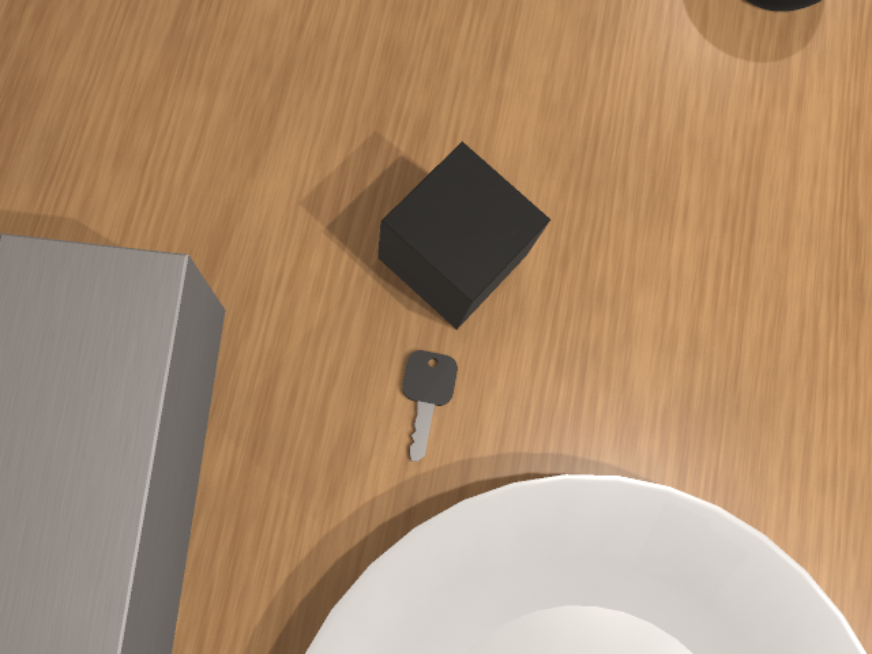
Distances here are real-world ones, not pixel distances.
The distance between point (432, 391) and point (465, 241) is 6.7 centimeters.
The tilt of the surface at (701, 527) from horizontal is 27 deg.
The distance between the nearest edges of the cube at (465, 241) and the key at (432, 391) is 1.2 centimeters.
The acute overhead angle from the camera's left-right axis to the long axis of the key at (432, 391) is 79 deg.
